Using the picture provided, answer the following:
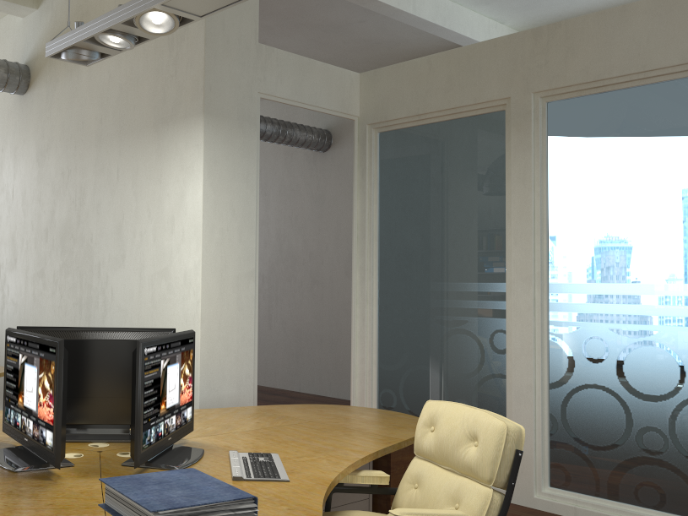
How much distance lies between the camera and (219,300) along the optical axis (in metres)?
5.44

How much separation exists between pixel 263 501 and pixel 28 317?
5.13 m

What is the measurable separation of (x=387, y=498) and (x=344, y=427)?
438 millimetres

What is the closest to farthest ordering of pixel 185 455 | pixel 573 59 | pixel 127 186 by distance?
1. pixel 185 455
2. pixel 573 59
3. pixel 127 186

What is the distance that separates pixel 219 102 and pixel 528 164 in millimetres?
2268

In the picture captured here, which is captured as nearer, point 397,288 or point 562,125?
point 562,125

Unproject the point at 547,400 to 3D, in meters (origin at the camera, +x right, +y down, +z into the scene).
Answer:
(1.39, 1.00, 5.66)

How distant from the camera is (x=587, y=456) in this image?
18.0 ft

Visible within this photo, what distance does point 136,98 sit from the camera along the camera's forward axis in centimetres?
592

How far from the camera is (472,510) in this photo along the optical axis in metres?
3.10

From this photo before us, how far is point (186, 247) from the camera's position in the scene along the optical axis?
5.42m

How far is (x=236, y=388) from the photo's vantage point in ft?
18.2

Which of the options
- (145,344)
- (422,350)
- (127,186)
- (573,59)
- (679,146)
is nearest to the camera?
(145,344)

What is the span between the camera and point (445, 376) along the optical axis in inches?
244

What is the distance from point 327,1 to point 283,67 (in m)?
2.07

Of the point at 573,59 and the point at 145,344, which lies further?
the point at 573,59

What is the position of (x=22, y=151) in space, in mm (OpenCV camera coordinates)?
(-3270, -1096, 7219)

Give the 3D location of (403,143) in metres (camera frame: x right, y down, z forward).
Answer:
(0.48, -0.97, 6.53)

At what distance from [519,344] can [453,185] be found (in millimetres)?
1338

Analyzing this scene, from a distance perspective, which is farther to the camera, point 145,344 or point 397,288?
point 397,288

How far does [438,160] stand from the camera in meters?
6.31

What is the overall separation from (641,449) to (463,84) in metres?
2.87

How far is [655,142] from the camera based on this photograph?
17.4 ft
